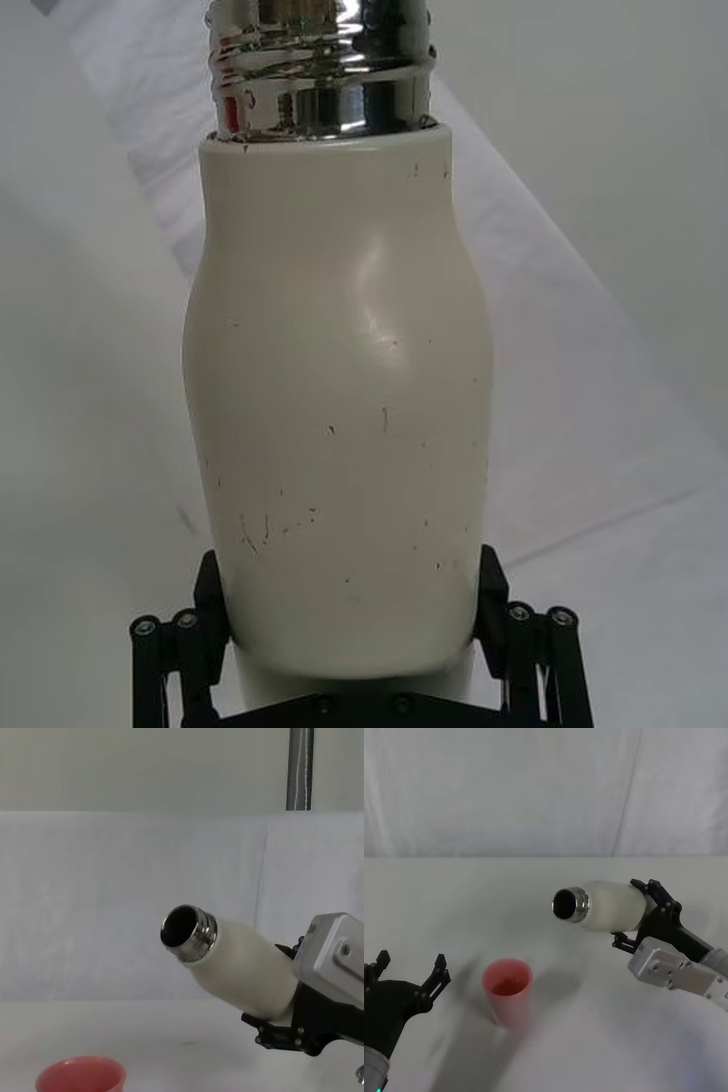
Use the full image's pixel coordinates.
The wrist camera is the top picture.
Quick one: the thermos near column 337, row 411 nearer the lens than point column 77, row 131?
yes
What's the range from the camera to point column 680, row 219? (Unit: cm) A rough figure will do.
About 55 cm from the camera.
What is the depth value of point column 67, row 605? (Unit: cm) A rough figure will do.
23 cm, roughly.
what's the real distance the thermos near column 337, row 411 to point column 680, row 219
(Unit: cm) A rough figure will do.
About 55 cm, straight-line.
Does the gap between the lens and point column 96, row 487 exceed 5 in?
yes
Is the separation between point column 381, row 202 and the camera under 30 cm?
yes
